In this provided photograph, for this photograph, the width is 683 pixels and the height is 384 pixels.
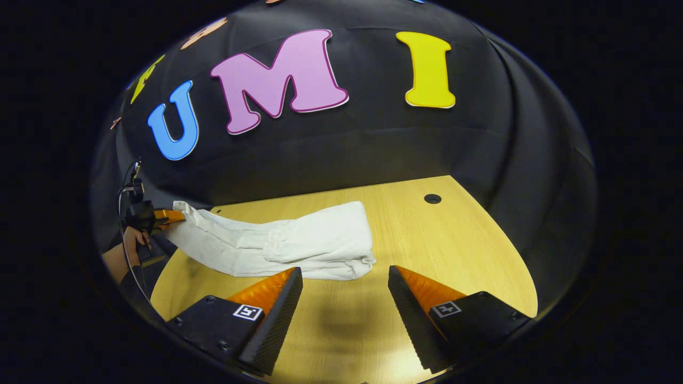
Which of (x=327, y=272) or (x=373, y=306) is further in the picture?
(x=327, y=272)

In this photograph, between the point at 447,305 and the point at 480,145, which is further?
the point at 480,145

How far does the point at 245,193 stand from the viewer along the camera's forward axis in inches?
25.22

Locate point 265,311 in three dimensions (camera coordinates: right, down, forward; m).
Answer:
(-0.046, 0.079, 0.073)

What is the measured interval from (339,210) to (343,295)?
0.908 feet

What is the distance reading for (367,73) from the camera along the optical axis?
32.9cm

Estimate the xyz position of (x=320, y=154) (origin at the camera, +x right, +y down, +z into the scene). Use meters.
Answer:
(-0.069, -0.149, 0.524)

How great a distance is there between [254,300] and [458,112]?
25.83 inches

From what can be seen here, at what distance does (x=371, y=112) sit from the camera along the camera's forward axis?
1.369 feet

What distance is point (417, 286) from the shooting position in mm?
100

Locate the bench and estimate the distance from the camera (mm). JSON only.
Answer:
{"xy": [453, 250], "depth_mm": 316}

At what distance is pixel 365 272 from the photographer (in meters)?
0.330

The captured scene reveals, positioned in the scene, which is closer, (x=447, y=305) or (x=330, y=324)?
(x=447, y=305)

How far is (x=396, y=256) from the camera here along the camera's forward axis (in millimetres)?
354

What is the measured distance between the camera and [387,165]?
0.567 meters

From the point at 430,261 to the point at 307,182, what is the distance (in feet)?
1.609

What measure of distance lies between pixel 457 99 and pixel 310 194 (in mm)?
665

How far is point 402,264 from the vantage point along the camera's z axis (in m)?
0.331
